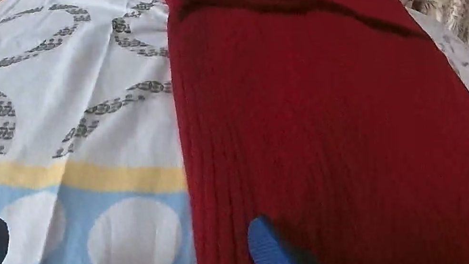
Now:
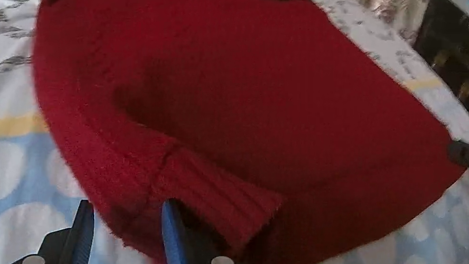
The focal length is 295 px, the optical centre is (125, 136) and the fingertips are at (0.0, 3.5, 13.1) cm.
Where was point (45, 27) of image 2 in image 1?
[181, 49]
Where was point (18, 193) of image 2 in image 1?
out of view
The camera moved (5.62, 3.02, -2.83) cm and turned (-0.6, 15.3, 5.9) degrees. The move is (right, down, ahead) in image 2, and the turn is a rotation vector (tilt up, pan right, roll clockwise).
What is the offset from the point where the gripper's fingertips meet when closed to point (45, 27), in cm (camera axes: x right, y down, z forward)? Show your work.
Same point in image 1: (181, 49)
Lens distortion: too large to triangulate
Estimated depth ≈ 26.9 cm
Right of the camera ≈ -7.8 cm
Down from the camera ≈ -10.7 cm
From the fingertips = (right, down, depth) - fingertips = (-7.8, -10.7, 26.9) - (0.0, 3.5, 13.1) = (-7.8, -14.2, 13.8) cm
Is that point where the fingertips would close? no
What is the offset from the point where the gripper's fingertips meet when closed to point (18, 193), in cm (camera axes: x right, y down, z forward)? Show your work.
Same point in image 1: out of view, so can't triangulate
Estimated depth ≈ 15.9 cm
Right of the camera ≈ -6.1 cm
Down from the camera ≈ 3.3 cm
From the fingertips = (right, down, depth) - fingertips = (-6.1, 3.3, 15.9) - (0.0, 3.5, 13.1) = (-6.1, -0.2, 2.8) cm
Is that point where the fingertips would close? no
